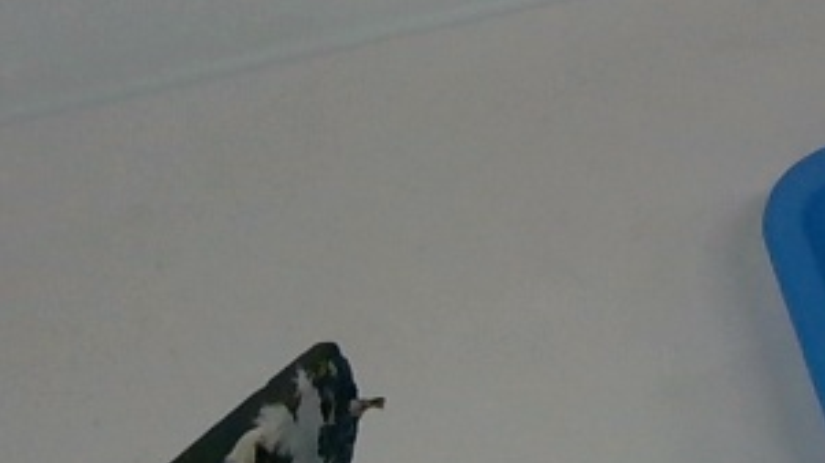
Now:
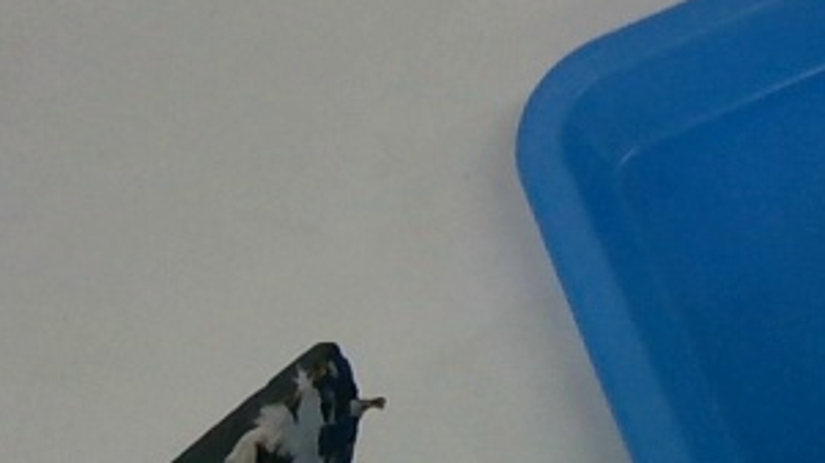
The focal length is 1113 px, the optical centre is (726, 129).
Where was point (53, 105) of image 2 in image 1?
[369, 151]
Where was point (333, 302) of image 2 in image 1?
[586, 331]
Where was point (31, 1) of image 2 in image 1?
[361, 72]
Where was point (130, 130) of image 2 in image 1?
[429, 178]
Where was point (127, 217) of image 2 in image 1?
[420, 244]
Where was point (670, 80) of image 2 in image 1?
out of view
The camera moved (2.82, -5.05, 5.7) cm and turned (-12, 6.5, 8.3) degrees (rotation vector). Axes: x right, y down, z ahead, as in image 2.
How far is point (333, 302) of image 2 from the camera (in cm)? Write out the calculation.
Same point in image 1: (586, 331)
Lens distortion: small
Corrected for the turn = (586, 331) rotated by (12, -6.5, -8.3) degrees = (473, 125)
Parallax in y = 125 − 302 = -177 px
Pixels from centre = 125 − 129 = -4 px
Depth = (focal length × move down − pixels from centre × move ahead) / parallax = (1113 × (-5.05) − (-4) × 5.7) / (-177) = (-5620.65 − (-22.8)) / (-177) = -5597.85 / (-177) = 31.6 cm
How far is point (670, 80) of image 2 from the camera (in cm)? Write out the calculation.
Same point in image 1: out of view, so can't triangulate
Depth by eye ≈ 32.4 cm
